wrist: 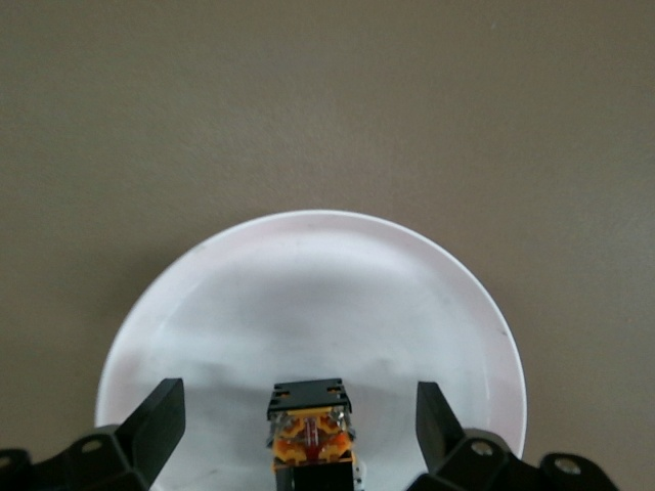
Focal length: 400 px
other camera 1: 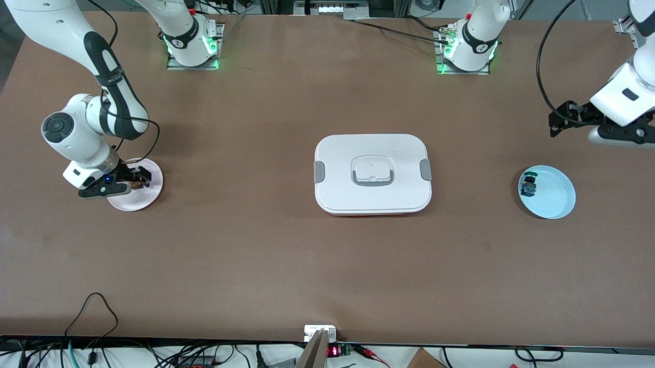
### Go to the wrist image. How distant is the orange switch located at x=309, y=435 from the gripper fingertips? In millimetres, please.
17 millimeters

